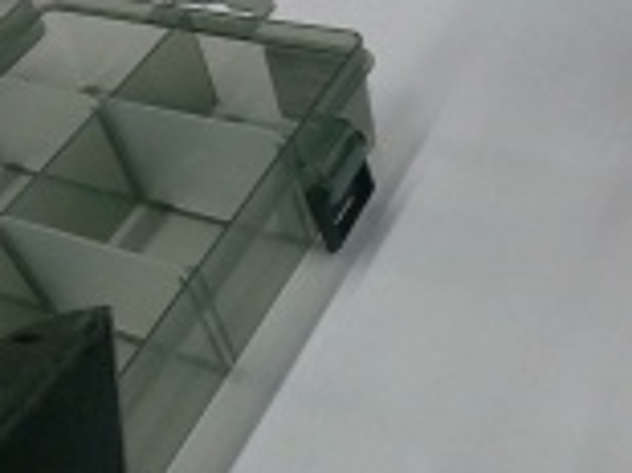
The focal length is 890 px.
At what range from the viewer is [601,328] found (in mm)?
227

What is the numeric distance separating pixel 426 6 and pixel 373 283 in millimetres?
137

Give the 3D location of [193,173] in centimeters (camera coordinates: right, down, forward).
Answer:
(-3.5, -1.8, 26.6)

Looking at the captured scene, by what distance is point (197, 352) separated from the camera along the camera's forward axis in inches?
8.62

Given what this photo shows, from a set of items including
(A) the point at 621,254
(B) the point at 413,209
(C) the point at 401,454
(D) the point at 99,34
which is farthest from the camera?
(D) the point at 99,34

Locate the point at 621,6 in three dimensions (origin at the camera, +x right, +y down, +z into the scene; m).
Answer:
(0.111, -0.083, 0.317)

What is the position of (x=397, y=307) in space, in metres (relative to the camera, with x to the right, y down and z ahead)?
(0.023, 0.020, 0.244)

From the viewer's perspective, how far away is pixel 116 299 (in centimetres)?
23.7

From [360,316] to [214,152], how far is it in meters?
0.062

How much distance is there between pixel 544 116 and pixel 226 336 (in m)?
0.129

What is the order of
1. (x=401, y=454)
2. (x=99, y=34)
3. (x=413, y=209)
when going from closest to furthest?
1. (x=401, y=454)
2. (x=413, y=209)
3. (x=99, y=34)

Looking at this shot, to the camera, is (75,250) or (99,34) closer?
(75,250)

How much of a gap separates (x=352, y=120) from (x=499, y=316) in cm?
7.4

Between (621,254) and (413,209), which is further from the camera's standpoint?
(413,209)

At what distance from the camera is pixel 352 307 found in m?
0.247

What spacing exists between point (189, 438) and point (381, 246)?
0.079 metres

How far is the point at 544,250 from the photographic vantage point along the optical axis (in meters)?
0.248

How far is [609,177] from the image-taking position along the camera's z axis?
0.859 feet

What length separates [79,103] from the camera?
0.270 m

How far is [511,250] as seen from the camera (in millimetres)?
251

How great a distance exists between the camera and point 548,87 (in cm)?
29.5

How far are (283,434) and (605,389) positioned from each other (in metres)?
0.082

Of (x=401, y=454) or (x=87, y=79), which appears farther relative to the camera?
(x=87, y=79)
